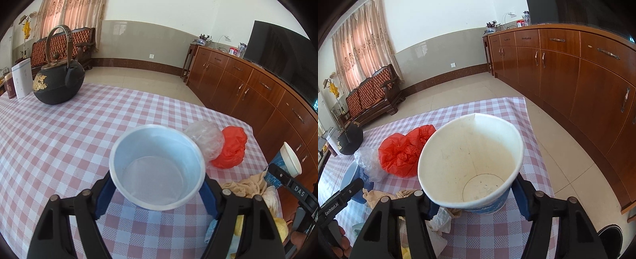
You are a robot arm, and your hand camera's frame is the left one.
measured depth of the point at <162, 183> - 12.1 cm
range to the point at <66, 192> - 10.6 cm
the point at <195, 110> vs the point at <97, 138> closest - the point at <97, 138>
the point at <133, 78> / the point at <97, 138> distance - 179.7 cm
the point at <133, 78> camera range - 171.7 cm
